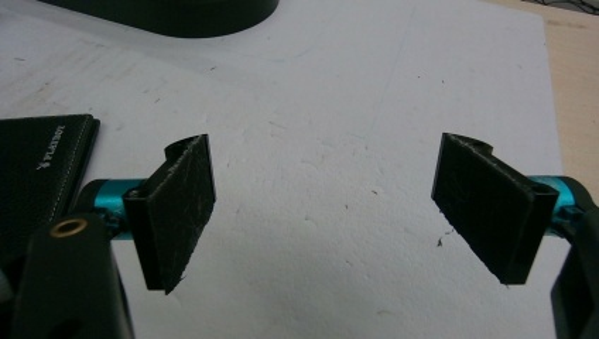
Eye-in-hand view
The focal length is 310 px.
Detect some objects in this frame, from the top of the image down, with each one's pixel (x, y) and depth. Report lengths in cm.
- white paper sheet: [325, 120], 20.9 cm
- black leather wallet: [43, 160], 16.7 cm

